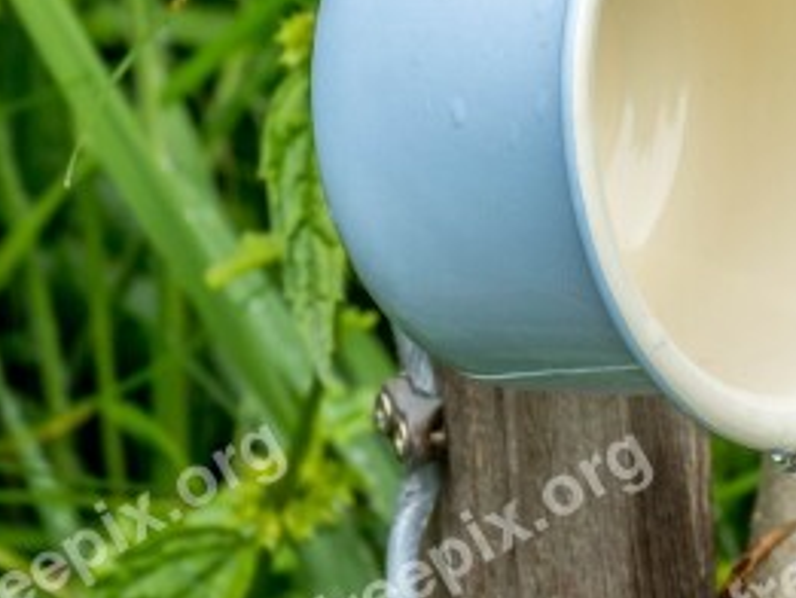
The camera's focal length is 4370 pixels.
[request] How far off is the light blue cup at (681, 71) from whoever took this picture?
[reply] Around 568 mm.
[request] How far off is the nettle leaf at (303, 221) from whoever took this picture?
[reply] Around 630 mm.
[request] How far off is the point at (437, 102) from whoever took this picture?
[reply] Around 520 mm.
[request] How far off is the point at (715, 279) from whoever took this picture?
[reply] Around 556 mm.
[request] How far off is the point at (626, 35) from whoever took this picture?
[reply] Around 566 mm.
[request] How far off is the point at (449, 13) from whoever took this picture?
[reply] Around 520 mm.
